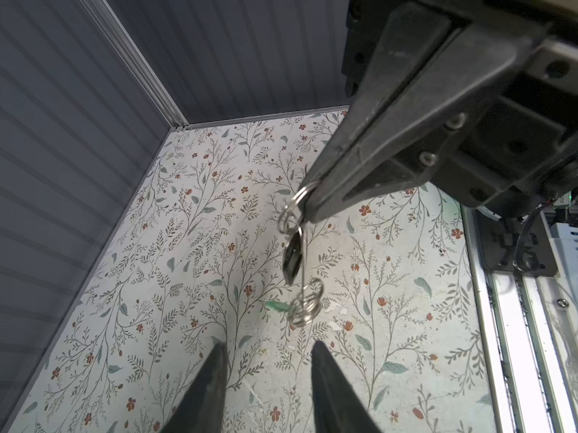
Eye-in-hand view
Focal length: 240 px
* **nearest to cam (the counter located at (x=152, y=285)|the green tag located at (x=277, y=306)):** green tag
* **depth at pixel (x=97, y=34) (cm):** 54
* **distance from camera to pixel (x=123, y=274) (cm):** 49
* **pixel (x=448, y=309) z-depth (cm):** 33
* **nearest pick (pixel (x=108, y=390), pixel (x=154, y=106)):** pixel (x=108, y=390)
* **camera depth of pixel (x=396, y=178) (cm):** 12
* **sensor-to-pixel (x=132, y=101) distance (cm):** 63
